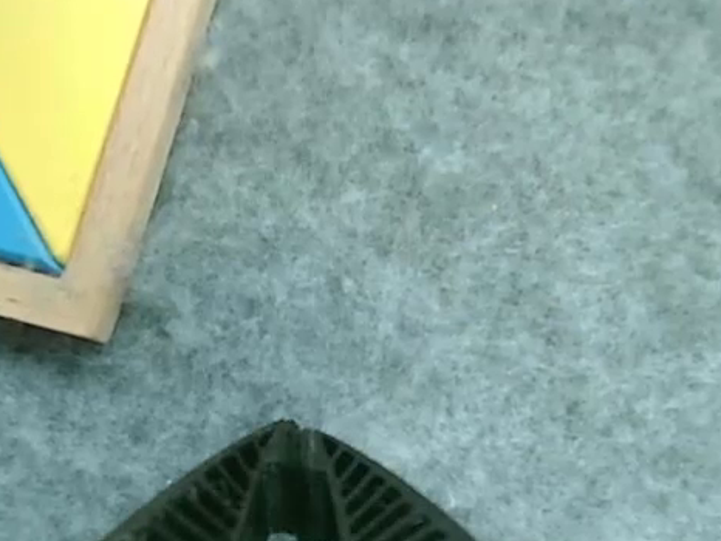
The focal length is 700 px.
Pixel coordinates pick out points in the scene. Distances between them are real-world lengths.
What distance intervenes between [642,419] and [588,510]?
0.83 inches

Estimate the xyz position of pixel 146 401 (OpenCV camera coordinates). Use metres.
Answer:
(-0.041, 0.025, 0.132)

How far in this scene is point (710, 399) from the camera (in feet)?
0.461

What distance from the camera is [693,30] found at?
157mm

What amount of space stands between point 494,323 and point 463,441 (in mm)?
24

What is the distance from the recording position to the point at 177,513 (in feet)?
0.315

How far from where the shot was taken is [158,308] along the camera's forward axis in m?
0.136

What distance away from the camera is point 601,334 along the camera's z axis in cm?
14.2

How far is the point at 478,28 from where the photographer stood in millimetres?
153

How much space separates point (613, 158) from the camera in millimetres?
149

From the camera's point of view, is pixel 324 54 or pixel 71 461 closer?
pixel 71 461

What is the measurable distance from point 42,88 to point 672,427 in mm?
139

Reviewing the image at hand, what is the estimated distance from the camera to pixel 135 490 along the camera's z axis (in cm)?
12.9

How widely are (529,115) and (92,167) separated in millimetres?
89

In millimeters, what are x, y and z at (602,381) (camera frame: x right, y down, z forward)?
(48, 22, 140)

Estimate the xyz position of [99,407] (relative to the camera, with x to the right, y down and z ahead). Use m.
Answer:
(-0.050, 0.026, 0.131)

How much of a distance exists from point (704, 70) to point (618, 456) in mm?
85

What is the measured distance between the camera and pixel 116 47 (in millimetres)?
137
